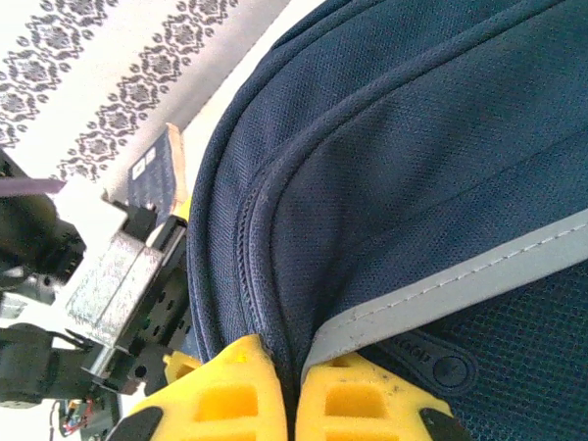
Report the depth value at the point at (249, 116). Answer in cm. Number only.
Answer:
11.1
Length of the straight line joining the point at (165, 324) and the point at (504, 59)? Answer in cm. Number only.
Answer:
20.3
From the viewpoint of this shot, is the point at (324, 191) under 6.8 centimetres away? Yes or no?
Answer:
No
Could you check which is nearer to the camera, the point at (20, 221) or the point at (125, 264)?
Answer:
point at (125, 264)
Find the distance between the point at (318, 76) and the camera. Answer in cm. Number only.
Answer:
10.9
